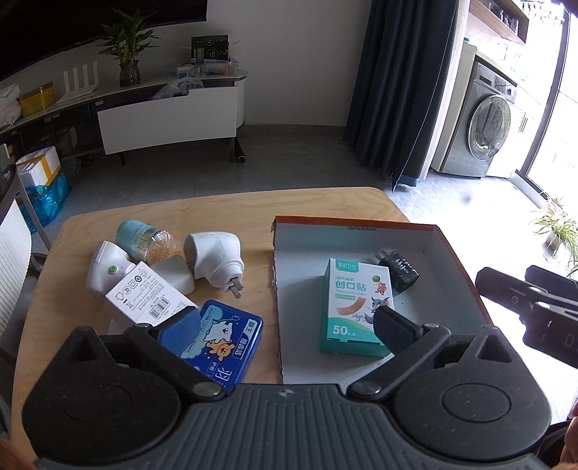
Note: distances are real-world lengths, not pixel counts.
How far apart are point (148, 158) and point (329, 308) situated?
135.9cm

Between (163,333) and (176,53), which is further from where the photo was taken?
(176,53)

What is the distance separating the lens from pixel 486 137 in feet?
4.210

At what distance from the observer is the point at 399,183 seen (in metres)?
1.222

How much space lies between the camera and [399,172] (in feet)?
3.634

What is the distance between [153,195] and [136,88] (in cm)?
48.2

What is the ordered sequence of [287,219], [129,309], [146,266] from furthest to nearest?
[287,219]
[146,266]
[129,309]

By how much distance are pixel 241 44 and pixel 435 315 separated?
1435 millimetres

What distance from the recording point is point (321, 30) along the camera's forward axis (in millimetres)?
1090

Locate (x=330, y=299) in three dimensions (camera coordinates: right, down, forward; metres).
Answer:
(0.040, 0.048, 0.245)

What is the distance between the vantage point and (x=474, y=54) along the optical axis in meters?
0.896

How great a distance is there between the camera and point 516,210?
1.354 m

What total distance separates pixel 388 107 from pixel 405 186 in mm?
410

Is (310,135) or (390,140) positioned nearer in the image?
(390,140)

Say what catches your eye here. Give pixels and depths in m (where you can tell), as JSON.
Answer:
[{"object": "washing machine", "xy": [484, 134], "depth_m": 1.262}, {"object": "teal plaster box", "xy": [352, 300], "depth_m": 0.246}, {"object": "white carton", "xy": [145, 297], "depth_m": 0.207}, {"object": "orange-rimmed cardboard box", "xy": [415, 318]}, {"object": "black charger plug", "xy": [401, 271], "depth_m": 0.289}, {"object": "TV stand", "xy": [166, 116], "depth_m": 0.890}]

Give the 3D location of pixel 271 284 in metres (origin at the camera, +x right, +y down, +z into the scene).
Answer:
(-0.018, 0.040, 0.291)

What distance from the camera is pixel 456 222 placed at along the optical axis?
1.113 m

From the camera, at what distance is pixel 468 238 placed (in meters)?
1.037
